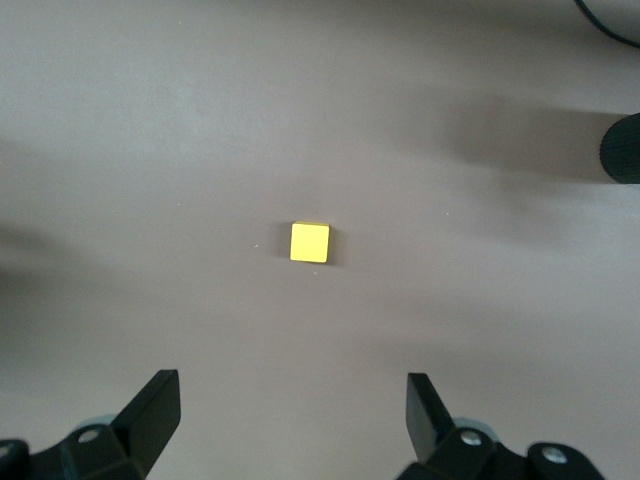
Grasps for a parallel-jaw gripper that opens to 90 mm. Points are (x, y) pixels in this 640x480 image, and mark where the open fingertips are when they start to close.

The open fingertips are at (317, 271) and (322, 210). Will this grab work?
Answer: Yes

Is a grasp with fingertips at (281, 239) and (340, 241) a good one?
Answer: Yes

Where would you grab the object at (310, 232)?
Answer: [[286, 239], [334, 241]]

